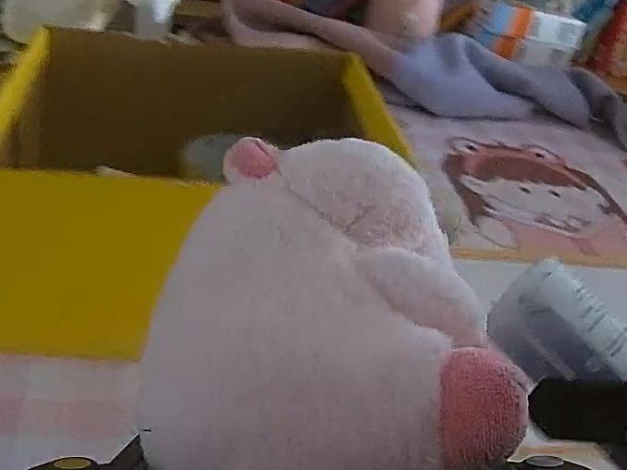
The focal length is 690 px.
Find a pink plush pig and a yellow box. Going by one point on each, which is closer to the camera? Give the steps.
Pink plush pig: at (324, 395), depth ≈ 9.7 cm
Yellow box: at (67, 253), depth ≈ 32.2 cm
Compare the depths: 9.7 < 32.2
Closer: pink plush pig
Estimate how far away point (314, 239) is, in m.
0.116
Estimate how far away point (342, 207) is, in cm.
12.1
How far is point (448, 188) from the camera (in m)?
0.614
